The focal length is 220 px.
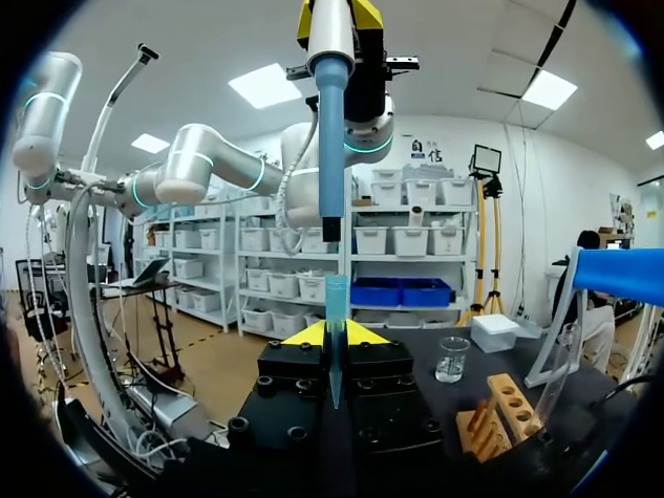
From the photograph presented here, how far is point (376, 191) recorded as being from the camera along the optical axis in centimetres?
192.3

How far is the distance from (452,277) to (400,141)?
5.420 feet

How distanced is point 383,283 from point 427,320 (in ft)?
1.972

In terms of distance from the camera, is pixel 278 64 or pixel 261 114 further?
pixel 261 114

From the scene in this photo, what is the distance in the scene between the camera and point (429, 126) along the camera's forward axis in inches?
85.04

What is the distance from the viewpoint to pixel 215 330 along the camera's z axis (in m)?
2.268

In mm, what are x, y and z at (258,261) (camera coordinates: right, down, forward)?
(-935, 163, 2716)

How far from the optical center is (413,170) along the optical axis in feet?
7.285

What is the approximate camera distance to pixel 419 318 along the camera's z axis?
1.961 meters

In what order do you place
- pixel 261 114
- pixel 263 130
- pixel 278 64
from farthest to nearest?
pixel 263 130 → pixel 261 114 → pixel 278 64

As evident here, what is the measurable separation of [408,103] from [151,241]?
4360 millimetres

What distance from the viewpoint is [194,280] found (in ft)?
8.203

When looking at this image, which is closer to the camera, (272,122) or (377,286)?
(377,286)

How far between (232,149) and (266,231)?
1747mm

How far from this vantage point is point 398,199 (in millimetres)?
1864

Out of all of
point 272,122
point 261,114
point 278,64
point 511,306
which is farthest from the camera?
point 272,122

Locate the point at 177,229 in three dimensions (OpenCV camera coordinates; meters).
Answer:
(-2.481, -0.297, 2.924)

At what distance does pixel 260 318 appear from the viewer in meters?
2.092

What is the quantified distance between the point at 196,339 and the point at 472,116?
414.1 centimetres

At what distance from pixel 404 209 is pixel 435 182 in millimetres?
389

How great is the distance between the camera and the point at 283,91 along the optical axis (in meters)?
1.825

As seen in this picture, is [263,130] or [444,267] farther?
[263,130]

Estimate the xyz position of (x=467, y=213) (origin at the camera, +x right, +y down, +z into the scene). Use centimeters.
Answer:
(134.0, -34.5, 188.2)
